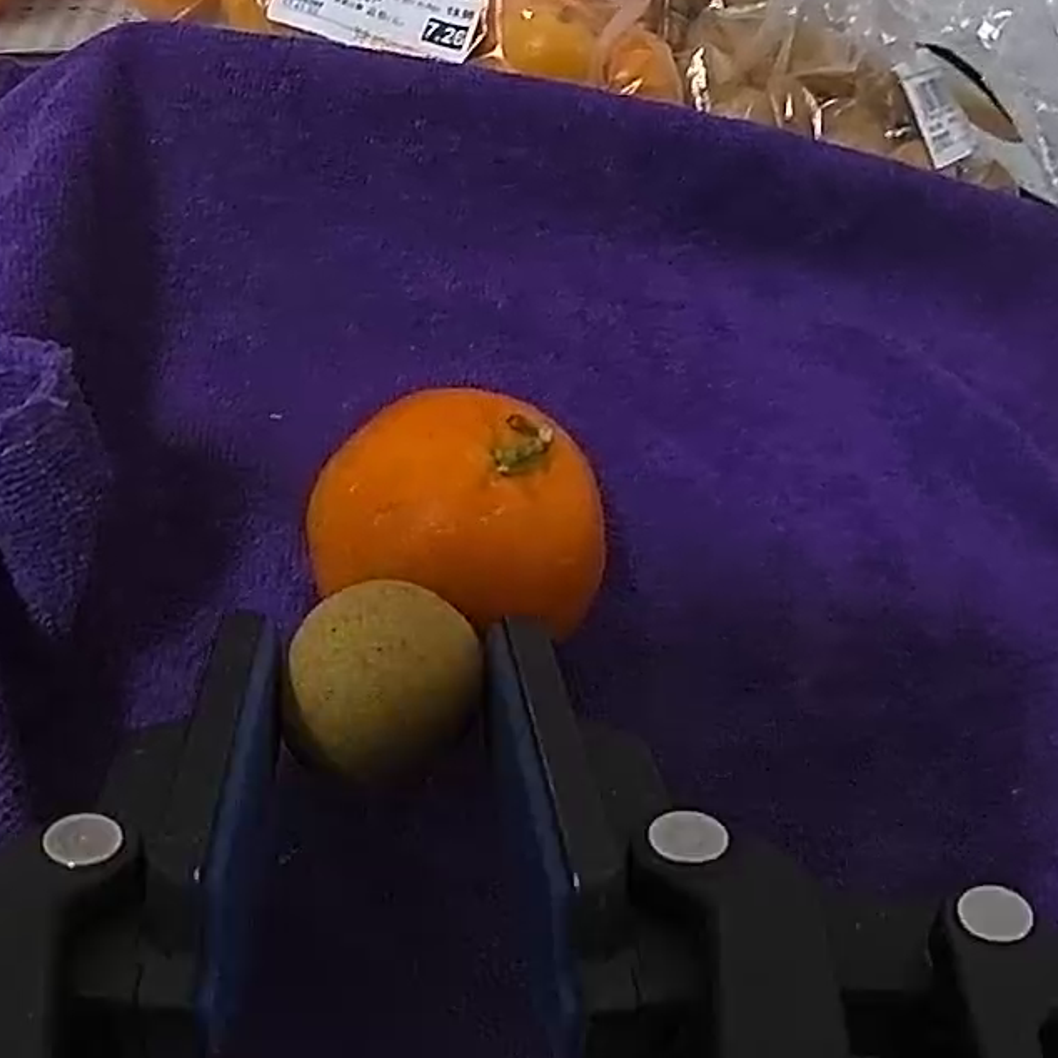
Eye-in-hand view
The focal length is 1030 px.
Which is it in the photo: is the purple towel at [918, 486] to the left or to the right of the orange at [456, 493]?
right

In the wrist camera's frame, what's the left/right, up/down and forward/back translation from the purple towel at [918, 486] to the small tan-green round fruit at [381, 666]?
left: 11.7 centimetres, down: 0.8 centimetres, back: 9.3 centimetres

is the small tan-green round fruit at [381, 666] too wide for a gripper opening of 0.92 centimetres?
yes

Which vertical direction in the frame gets the small tan-green round fruit at [381, 666] over to the orange at [456, 493]?
up

The orange at [456, 493] stays put; to reach it, must the purple towel at [918, 486] move farther from the camera or closer to it?
closer

